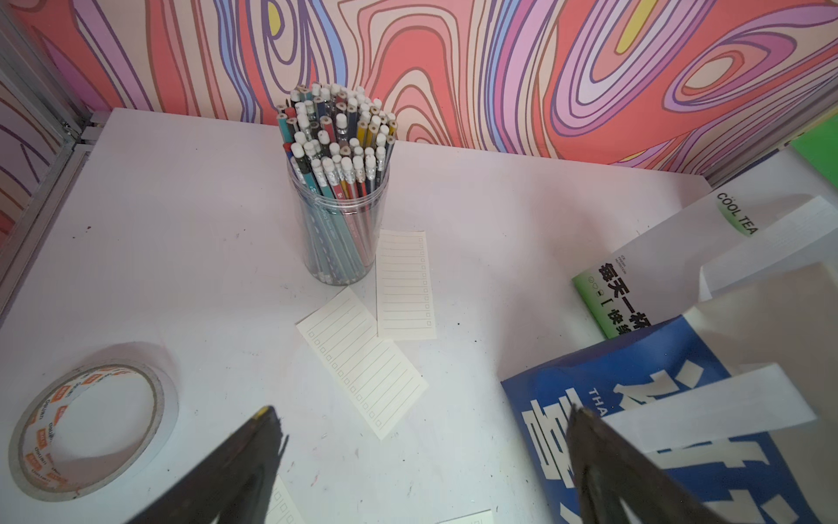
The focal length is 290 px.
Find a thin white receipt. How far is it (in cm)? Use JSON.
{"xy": [365, 361], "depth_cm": 31.8}
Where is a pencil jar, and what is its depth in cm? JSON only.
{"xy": [338, 224], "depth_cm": 25.4}
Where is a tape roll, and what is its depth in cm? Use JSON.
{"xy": [111, 402], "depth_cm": 24.1}
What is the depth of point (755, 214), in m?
0.268
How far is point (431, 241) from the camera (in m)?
0.413
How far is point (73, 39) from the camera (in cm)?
32.4
